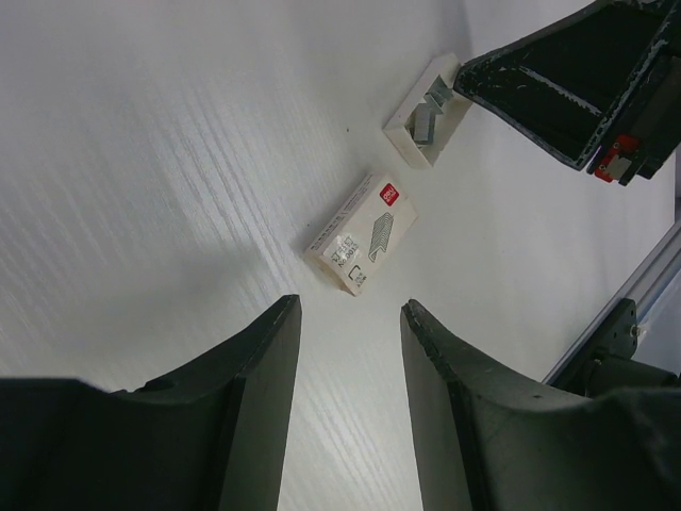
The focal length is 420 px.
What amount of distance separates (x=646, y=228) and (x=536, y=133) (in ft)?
1.141

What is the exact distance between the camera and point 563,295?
1.161 feet

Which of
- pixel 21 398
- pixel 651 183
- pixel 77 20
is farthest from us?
pixel 651 183

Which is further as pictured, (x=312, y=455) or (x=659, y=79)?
(x=312, y=455)

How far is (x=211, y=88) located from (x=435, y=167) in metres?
0.129

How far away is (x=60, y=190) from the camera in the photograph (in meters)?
0.133

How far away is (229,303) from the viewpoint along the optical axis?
0.571ft

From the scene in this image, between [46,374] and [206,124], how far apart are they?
10.4cm

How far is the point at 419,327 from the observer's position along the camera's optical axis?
114mm

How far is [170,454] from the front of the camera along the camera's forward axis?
0.054 metres

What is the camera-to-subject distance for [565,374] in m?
0.369

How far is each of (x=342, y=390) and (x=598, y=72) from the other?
18.8 cm

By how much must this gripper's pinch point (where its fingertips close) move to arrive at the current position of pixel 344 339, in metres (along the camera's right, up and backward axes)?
(-0.002, -0.024, -0.065)

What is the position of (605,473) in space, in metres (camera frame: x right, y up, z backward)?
(0.023, -0.019, -0.036)

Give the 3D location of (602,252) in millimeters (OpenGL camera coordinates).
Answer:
(242, 3, -388)

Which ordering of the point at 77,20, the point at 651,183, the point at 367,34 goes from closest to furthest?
the point at 77,20
the point at 367,34
the point at 651,183

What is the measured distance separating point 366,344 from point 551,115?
5.68 inches

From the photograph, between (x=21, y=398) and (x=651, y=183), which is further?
(x=651, y=183)

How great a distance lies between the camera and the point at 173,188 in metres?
0.154

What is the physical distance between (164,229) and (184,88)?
52 millimetres

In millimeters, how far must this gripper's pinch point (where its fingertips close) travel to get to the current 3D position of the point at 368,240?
52

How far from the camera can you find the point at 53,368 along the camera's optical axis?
0.459 feet

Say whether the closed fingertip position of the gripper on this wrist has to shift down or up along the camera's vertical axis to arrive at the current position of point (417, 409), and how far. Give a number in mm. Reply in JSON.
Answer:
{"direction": "down", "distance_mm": 23}

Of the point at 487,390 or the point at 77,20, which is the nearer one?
the point at 487,390

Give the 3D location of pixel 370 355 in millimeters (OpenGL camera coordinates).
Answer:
(14, -54, -228)

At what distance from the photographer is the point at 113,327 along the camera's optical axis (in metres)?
0.149

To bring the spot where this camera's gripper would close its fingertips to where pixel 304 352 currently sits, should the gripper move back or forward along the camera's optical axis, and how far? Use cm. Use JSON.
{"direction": "forward", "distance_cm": 5.2}
